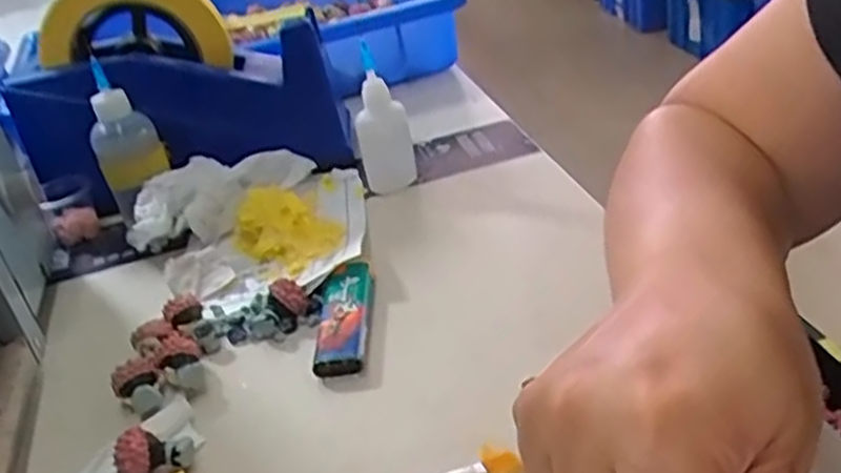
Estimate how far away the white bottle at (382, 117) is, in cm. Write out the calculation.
Opposite edges: (362, 40), (396, 191)
Actual size ~ 9.2 cm
Apparent size = sqrt((396 - 362)**2 + (191 - 40)**2) = 155 px
Focal length ~ 780 px
Depth = focal length * actual size / apparent size = 780 * 9.2 / 155 = 46.3 cm
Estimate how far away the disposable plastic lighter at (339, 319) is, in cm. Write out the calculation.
Opposite edges: (352, 262), (337, 375)
Actual size ~ 5.5 cm
Apparent size = sqrt((352 - 337)**2 + (375 - 262)**2) = 114 px
Depth = focal length * actual size / apparent size = 780 * 5.5 / 114 = 37.6 cm
